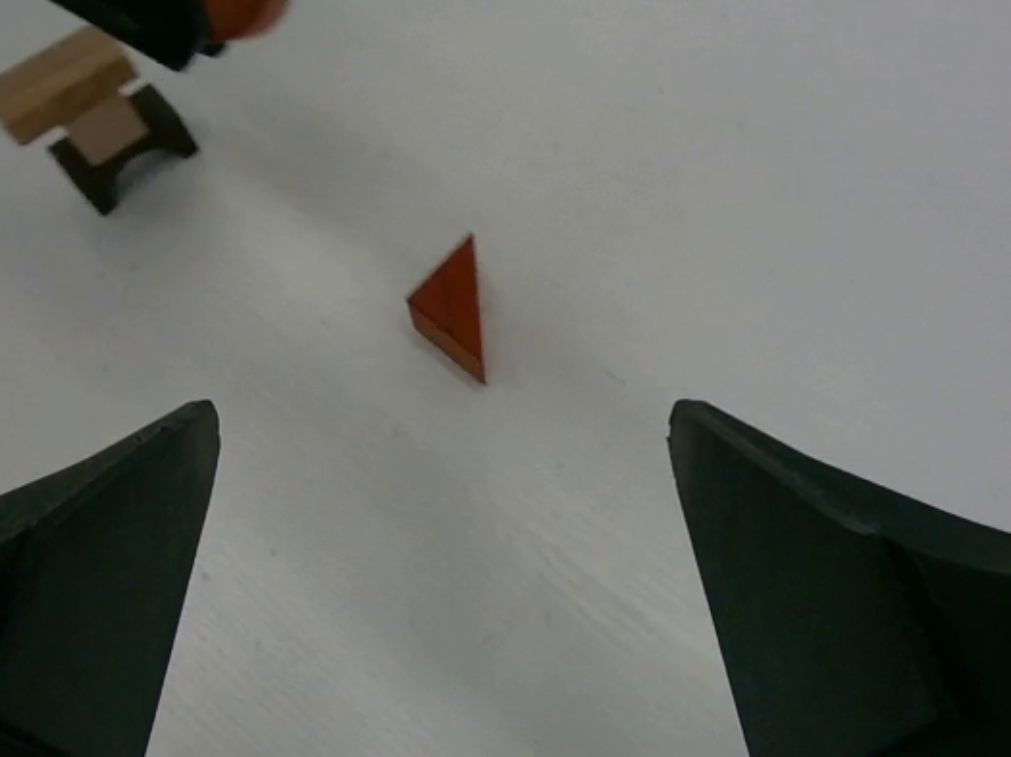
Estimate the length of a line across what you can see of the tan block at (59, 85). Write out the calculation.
Actual size ≈ 3.1 cm
Edges: (41, 53), (77, 117)
Size in the image = √((77 − 41)² + (117 − 53)²) = 73 px
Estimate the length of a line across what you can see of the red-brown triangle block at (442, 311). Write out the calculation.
Actual size ≈ 2.7 cm
Edges: (411, 314), (478, 308)
Size in the image = √((478 − 411)² + (314 − 308)²) = 67 px
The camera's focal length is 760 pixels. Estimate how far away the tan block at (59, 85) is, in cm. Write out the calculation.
Distance from the camera = focal length × actual size ÷ size in the image = 760 × 3.1 ÷ 73 = 32.3 cm
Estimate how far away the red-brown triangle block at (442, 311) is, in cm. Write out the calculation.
Distance from the camera = focal length × actual size ÷ size in the image = 760 × 2.7 ÷ 67 = 30.6 cm
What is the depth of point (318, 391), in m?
0.308
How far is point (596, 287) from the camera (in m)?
0.333
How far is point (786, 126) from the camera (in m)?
0.364
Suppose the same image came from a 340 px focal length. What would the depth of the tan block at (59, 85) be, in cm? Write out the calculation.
Distance from the camera = focal length × actual size ÷ size in the image = 340 × 3.1 ÷ 73 = 14.4 cm
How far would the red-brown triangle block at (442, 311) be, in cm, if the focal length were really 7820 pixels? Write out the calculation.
Distance from the camera = focal length × actual size ÷ size in the image = 7820 × 2.7 ÷ 67 = 315.1 cm
